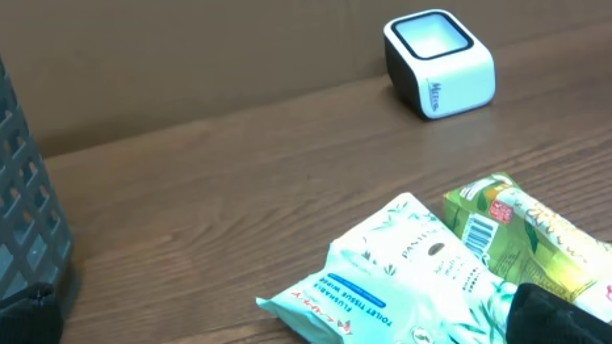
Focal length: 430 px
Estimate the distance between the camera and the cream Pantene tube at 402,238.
0.294 m
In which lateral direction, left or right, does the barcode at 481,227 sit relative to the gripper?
right
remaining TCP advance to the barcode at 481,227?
0.165 m
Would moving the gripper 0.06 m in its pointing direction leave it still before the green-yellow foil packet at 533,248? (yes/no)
yes
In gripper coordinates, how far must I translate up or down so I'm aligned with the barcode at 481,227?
down: 0.097 m
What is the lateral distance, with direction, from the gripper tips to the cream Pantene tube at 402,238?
right: 0.087 m
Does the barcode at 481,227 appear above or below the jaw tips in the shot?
above
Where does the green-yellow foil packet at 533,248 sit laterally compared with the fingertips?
right: 0.151 m
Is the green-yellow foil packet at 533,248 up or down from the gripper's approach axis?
down
